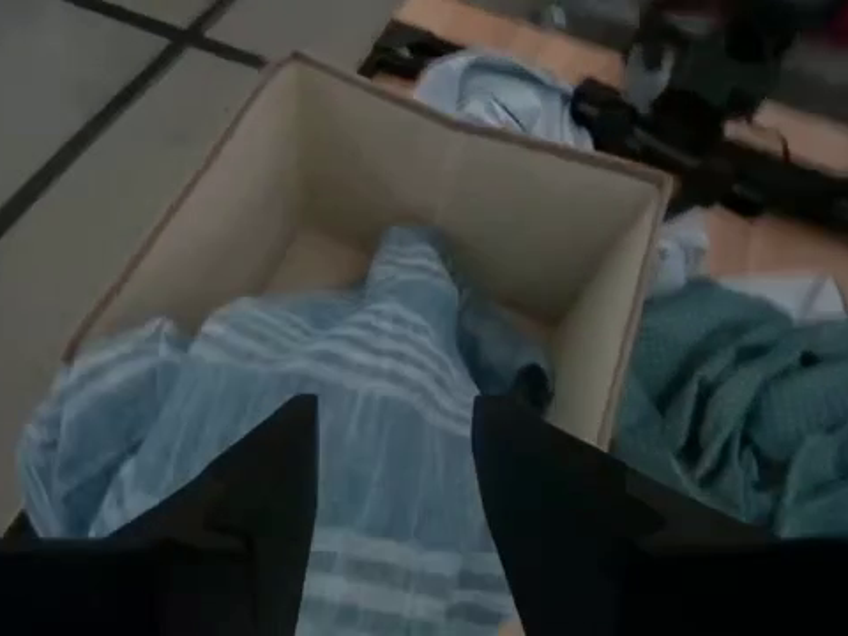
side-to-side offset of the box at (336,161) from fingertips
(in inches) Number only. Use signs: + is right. -0.8
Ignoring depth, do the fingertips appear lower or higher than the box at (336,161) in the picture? lower
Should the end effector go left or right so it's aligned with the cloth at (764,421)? right
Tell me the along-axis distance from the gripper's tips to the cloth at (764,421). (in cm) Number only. 27.9
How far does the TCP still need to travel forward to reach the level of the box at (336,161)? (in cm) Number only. 39.7
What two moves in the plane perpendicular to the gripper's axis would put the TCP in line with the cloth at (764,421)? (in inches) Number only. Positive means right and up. 11.9, -6.2
